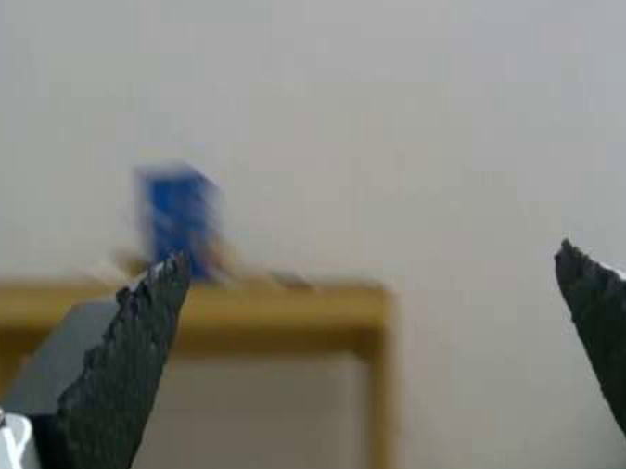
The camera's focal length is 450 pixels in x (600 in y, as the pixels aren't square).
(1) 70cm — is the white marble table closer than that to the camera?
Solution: No white marble table visible
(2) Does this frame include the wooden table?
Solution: Yes
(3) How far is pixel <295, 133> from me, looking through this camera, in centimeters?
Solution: 202
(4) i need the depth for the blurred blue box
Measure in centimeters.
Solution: 169
